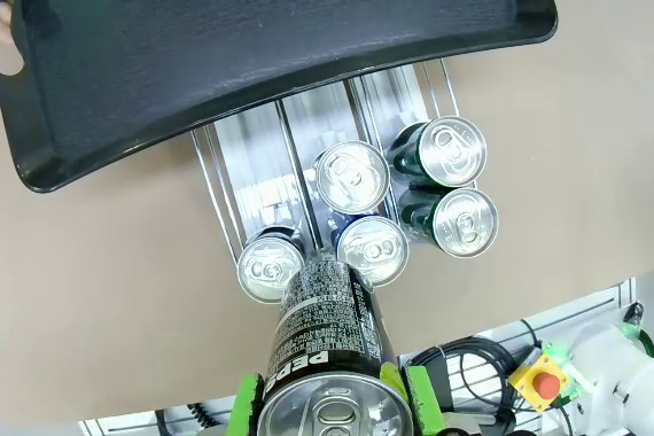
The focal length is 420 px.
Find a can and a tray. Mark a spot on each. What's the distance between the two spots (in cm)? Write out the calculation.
Can: at (352, 171), depth: about 28.1 cm
Tray: at (117, 77), depth: about 25.0 cm
Gap across the image: about 17.9 cm
Depth gap = 28.1 - 25.0 = 3.1 cm
Straight-line distance = sqrt(gap across the image^2 + depth gap^2) = sqrt(17.9^2 + 3.1^2) = 18.2 cm
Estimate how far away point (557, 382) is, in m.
0.51
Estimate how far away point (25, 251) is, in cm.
44.2
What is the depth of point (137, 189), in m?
0.42
